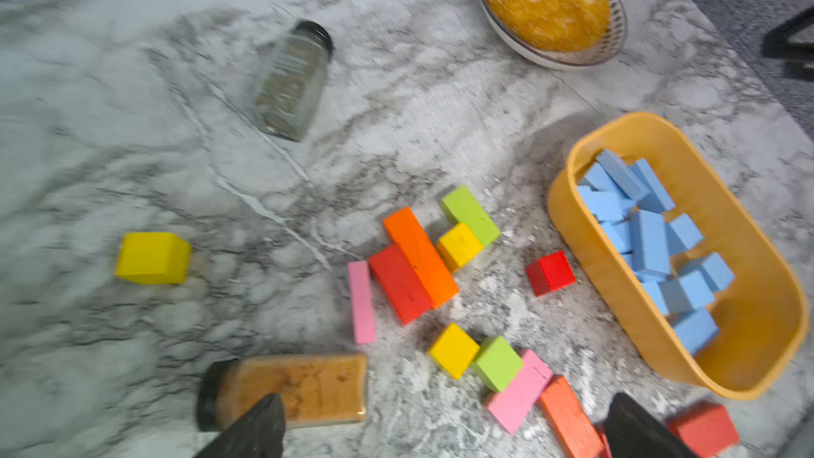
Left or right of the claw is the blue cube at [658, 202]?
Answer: Right.
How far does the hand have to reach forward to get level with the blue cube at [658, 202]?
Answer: 26.6 cm.
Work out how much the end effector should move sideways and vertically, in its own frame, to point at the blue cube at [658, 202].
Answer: Right by 23.9 cm / down by 5.4 cm.
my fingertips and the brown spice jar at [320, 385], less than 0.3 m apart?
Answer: Yes.
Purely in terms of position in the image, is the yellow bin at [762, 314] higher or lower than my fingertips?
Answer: Higher.
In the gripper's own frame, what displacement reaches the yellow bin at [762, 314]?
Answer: Right by 30.4 cm / down by 12.2 cm / forward by 17.6 cm.
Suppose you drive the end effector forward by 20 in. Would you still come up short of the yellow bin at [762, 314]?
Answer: No.
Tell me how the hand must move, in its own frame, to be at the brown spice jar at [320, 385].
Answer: Left by 7.9 cm / down by 10.0 cm / forward by 8.6 cm.
